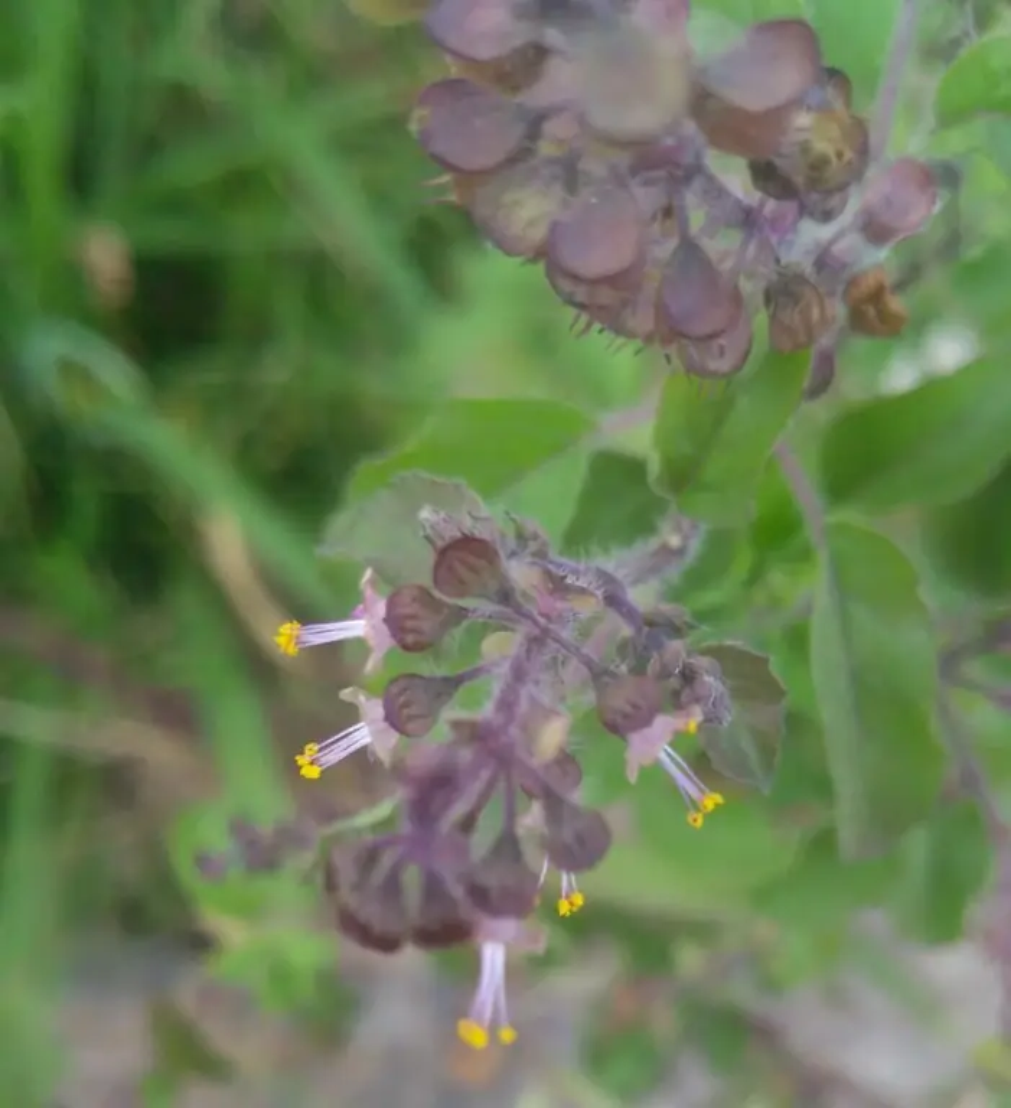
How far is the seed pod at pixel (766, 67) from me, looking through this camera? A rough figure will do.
11cm
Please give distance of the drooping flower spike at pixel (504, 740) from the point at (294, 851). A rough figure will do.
5cm
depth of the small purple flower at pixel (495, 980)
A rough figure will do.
14cm
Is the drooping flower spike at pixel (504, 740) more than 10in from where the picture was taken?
no
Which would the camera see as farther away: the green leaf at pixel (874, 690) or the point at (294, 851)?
the point at (294, 851)
